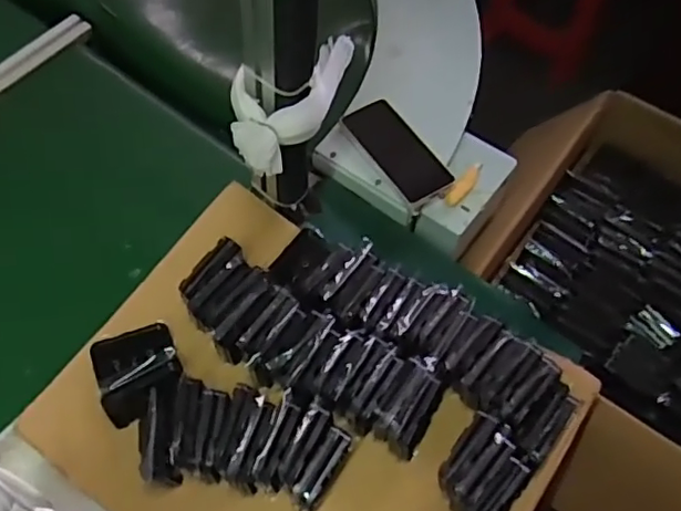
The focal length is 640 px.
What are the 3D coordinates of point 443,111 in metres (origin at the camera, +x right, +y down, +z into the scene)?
(0.144, -0.203, 0.911)

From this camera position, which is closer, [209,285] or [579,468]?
[209,285]

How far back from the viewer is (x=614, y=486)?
0.875 m

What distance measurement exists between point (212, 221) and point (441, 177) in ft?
0.970

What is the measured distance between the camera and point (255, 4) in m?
0.554

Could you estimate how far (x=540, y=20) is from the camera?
6.071ft

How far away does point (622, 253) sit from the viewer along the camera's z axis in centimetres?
101.9

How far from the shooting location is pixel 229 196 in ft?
2.541

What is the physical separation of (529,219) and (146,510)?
700mm

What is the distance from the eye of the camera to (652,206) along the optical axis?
1.129m

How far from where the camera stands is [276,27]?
1.820 feet

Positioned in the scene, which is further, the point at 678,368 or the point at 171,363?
the point at 678,368

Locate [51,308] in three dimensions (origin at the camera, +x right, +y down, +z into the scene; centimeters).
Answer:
(-45.4, 8.3, 98.4)

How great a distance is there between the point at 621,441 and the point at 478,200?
1.217 ft

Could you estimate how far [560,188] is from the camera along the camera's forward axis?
107.8 cm

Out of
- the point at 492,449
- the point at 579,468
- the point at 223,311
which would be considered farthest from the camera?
the point at 579,468

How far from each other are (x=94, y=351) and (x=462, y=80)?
0.616 m

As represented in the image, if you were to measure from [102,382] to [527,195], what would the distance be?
2.124 ft

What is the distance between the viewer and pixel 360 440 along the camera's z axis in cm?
68.0

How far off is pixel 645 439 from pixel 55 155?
0.924 m

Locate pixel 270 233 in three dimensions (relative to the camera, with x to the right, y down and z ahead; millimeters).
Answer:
(-86, -26, 778)

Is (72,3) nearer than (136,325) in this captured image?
No

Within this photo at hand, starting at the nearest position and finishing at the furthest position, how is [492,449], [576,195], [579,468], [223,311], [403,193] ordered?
[492,449] < [223,311] < [403,193] < [579,468] < [576,195]
